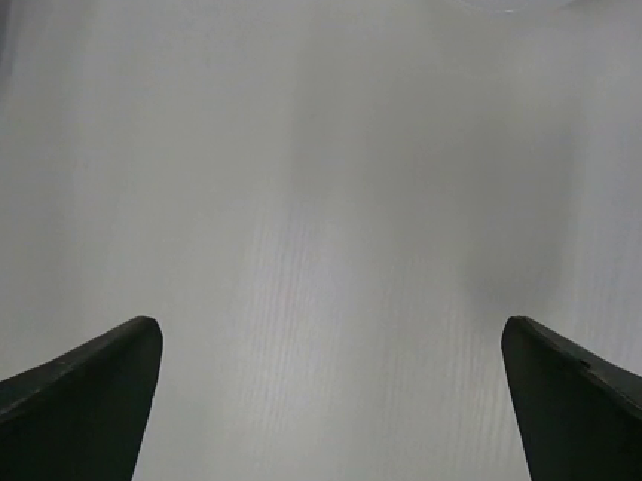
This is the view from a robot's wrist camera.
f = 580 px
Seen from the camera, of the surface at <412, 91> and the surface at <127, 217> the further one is the surface at <127, 217>.
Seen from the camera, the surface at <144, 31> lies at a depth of 0.42 m.
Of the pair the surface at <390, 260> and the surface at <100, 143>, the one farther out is the surface at <100, 143>.
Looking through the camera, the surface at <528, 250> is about 0.30 m away.
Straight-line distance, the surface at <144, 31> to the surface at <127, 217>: 0.13 m.
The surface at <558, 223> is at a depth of 0.29 m.
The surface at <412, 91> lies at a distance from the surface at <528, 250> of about 0.11 m.
